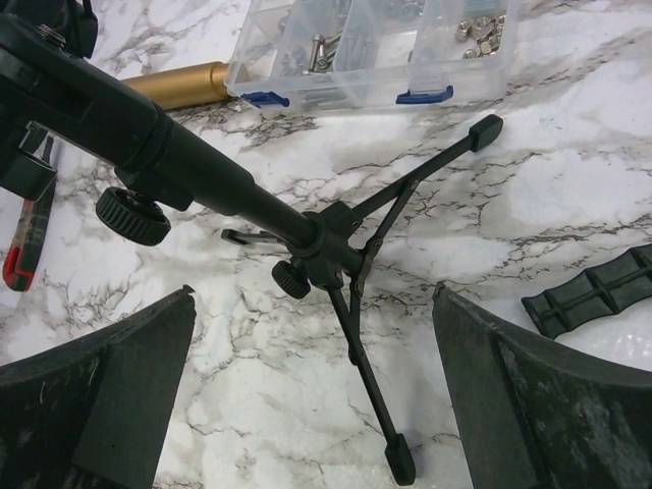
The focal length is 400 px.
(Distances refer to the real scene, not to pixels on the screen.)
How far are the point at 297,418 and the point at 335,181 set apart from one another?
6.03 inches

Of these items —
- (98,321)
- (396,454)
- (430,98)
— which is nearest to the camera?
(396,454)

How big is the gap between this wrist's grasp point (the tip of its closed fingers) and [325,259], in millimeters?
39

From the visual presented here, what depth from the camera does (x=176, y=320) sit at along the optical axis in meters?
0.133

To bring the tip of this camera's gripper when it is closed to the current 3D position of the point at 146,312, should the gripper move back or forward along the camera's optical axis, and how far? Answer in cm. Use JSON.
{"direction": "back", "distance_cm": 2.9}

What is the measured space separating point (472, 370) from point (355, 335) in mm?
91

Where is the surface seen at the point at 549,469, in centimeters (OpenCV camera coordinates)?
(4.1, 4.1, 7.3)

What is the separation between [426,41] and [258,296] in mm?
195

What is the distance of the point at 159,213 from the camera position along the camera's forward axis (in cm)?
12.4

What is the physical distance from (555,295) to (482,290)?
0.118 ft

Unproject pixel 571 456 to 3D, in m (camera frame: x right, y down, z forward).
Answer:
(0.041, 0.035, 0.066)

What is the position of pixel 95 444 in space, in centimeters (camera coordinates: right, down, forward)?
(-5.1, 4.3, 8.6)

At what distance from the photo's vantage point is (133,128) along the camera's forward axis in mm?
101

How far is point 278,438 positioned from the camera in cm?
24.1

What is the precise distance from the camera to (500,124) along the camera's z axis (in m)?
0.221

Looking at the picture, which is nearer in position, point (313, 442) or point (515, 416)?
point (515, 416)

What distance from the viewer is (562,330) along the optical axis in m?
0.180

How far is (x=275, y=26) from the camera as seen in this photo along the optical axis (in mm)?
327

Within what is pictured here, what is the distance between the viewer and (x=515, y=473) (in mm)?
85

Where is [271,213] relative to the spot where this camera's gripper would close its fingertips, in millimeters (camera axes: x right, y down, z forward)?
(-16, -32, 6)

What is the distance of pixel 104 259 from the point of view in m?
0.376

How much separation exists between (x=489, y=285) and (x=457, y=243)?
2.9 centimetres

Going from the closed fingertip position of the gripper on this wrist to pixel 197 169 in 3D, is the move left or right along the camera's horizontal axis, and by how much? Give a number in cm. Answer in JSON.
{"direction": "left", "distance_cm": 3.4}

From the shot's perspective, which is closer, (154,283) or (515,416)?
(515,416)

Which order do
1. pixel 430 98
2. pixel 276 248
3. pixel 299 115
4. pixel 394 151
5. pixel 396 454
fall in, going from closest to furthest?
pixel 396 454 → pixel 430 98 → pixel 394 151 → pixel 276 248 → pixel 299 115

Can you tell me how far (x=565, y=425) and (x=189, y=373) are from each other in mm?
269

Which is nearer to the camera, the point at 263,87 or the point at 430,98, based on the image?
the point at 430,98
